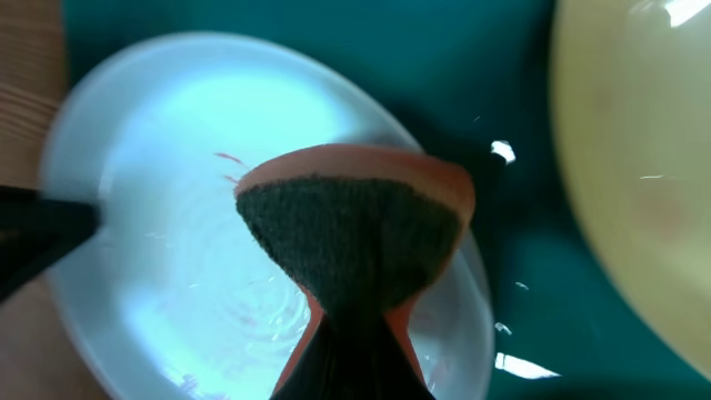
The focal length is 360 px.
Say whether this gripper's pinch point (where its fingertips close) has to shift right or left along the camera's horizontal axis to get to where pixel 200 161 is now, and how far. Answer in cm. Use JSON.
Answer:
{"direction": "left", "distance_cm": 6.3}

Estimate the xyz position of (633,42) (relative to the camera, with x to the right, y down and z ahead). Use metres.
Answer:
(0.067, -0.037, 0.084)

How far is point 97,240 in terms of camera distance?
167 mm

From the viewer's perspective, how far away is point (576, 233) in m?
0.11

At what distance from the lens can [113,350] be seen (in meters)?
0.18

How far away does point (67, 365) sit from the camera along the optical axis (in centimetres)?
30.0

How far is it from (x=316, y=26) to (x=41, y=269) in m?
0.14

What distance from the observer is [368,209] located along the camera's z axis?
0.262 ft

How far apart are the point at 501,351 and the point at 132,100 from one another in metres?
0.17

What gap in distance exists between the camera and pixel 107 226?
0.17 metres

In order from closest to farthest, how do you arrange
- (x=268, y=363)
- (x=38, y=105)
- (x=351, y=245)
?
(x=351, y=245) < (x=268, y=363) < (x=38, y=105)

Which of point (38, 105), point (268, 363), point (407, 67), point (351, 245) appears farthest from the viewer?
point (38, 105)

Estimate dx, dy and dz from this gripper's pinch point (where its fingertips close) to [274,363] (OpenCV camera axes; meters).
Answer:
(-0.034, 0.039, 0.066)

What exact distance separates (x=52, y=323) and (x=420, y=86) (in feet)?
1.16

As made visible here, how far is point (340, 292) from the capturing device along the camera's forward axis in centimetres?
7.9

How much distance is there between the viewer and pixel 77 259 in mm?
166

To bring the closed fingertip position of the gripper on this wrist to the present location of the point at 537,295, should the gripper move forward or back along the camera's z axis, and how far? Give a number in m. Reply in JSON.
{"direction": "forward", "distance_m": 0.021}

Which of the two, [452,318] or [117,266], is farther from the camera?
[117,266]

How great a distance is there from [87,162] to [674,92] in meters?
0.20

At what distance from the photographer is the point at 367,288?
0.08 meters

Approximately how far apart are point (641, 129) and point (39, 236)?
203 mm

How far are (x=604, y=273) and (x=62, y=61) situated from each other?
289 millimetres

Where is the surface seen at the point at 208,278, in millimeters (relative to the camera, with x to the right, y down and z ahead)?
(-65, 36, 162)

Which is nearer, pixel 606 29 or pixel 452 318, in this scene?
pixel 606 29

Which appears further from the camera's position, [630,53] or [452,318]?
[452,318]

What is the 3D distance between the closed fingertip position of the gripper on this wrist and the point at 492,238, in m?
0.06

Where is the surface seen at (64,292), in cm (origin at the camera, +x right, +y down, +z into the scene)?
(-13.6, 4.5, 16.9)
